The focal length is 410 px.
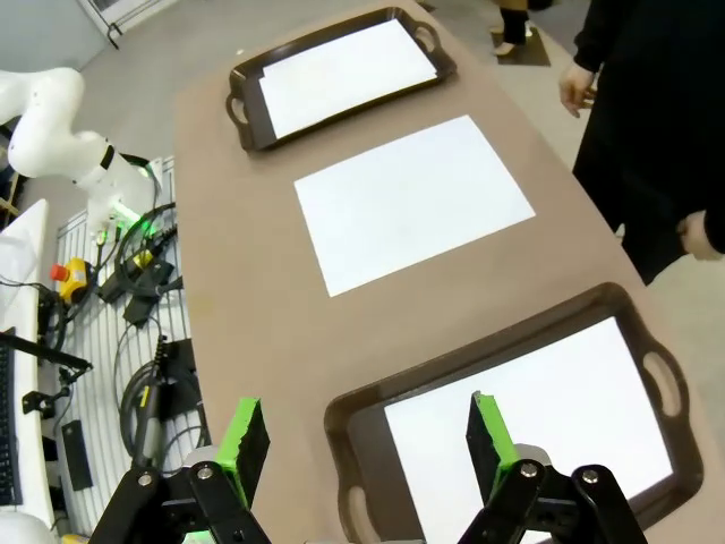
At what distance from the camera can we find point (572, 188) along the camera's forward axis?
44.0 centimetres

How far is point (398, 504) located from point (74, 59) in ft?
13.783

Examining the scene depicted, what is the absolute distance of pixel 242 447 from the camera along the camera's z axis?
11.4 cm

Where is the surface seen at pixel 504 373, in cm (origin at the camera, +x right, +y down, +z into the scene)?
(16.2, 9.4, 41.5)

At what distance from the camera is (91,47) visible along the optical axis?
2747 mm

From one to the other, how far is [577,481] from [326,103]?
0.617 metres

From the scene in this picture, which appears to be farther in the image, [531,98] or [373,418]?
[531,98]

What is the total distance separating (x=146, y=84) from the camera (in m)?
2.186

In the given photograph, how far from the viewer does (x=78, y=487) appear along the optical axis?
0.609 metres

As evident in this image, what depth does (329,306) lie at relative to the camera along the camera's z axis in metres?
0.480

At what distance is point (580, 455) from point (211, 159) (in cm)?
66.4

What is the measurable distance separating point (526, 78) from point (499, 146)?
1399 mm

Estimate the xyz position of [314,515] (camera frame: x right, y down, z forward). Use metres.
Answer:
(-0.042, 0.249, 0.399)

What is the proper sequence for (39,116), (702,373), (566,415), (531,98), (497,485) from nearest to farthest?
(497,485)
(566,415)
(39,116)
(702,373)
(531,98)

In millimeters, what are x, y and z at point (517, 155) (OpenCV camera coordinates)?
(206, -163, 476)

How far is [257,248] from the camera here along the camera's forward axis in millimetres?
539

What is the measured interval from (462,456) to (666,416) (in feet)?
0.766

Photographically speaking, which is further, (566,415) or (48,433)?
(48,433)

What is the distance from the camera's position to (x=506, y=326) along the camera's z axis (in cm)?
41.4

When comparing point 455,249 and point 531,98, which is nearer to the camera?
point 455,249

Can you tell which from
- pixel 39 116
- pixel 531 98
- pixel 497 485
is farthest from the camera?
pixel 531 98

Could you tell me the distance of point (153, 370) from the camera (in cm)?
57.5

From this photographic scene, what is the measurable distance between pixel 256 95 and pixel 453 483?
0.654m
